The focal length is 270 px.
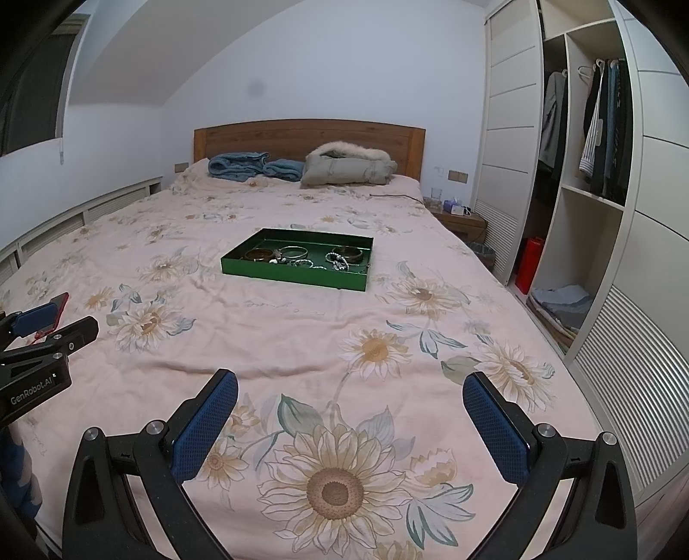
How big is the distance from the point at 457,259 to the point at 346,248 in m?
0.293

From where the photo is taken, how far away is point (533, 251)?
1276 mm

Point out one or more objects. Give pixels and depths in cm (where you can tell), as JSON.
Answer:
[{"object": "jewelry", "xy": [295, 252], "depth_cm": 62.9}, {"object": "open wardrobe", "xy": [590, 181]}, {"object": "nightstand", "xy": [458, 219], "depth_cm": 164.7}]

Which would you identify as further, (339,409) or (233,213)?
(233,213)

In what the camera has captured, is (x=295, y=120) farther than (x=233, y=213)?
Yes

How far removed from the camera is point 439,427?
0.248 metres

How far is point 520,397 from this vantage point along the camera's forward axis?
26.8 cm

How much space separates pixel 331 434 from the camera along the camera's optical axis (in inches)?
9.40

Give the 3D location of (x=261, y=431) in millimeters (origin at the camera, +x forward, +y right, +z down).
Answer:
(234, -90, 140)

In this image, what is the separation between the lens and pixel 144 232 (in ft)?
2.428

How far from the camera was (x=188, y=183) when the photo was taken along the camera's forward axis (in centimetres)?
146.8

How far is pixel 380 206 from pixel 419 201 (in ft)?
1.071

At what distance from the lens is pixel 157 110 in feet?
4.827

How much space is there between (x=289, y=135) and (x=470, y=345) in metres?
1.958

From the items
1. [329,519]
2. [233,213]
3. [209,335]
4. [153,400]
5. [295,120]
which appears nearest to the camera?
[329,519]

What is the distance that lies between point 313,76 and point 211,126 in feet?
3.038

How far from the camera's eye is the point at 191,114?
1.599 meters

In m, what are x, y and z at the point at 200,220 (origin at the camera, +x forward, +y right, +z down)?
(0.852, -0.556, -0.273)
